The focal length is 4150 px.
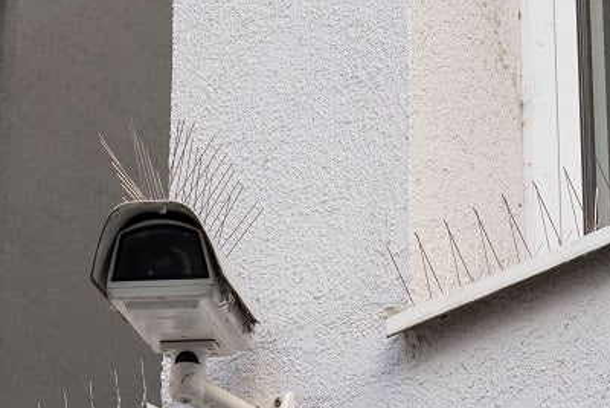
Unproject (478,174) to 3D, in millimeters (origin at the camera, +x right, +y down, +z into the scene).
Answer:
(305, -51, 7312)

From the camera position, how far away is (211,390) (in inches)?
262

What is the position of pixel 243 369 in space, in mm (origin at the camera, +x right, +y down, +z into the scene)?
(-106, 283, 7132)

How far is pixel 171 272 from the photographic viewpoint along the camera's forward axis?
635cm

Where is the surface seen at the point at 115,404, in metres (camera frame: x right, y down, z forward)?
(-0.37, 0.39, 8.18)

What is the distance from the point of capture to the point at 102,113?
8837 millimetres

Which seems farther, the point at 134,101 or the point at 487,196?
the point at 134,101

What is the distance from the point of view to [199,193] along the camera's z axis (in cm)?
747

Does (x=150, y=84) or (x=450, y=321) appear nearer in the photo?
(x=450, y=321)

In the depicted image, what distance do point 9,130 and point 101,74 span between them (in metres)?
0.33

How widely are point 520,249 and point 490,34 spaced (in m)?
0.46

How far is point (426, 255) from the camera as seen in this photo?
275 inches

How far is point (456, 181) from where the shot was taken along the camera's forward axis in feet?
23.6

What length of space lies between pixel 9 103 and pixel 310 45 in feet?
6.16

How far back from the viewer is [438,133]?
23.6 ft

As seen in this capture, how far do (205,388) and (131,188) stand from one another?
0.36 metres

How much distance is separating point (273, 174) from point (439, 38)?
0.38 meters

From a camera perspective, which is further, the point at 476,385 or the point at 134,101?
the point at 134,101

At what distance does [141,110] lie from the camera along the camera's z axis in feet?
28.5

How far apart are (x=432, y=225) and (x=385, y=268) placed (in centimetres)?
14

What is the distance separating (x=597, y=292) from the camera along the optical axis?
6436 mm
